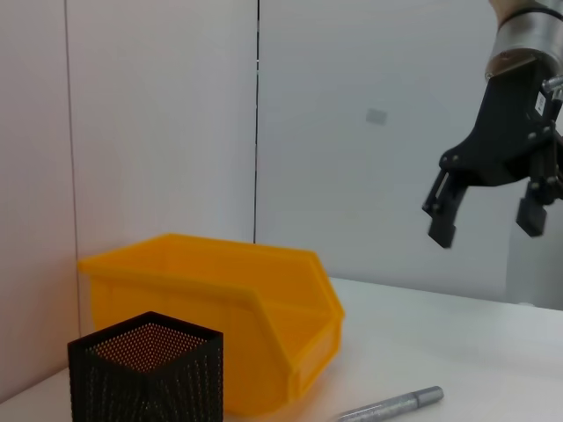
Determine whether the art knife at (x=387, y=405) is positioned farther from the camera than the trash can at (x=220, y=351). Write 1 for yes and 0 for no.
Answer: 1
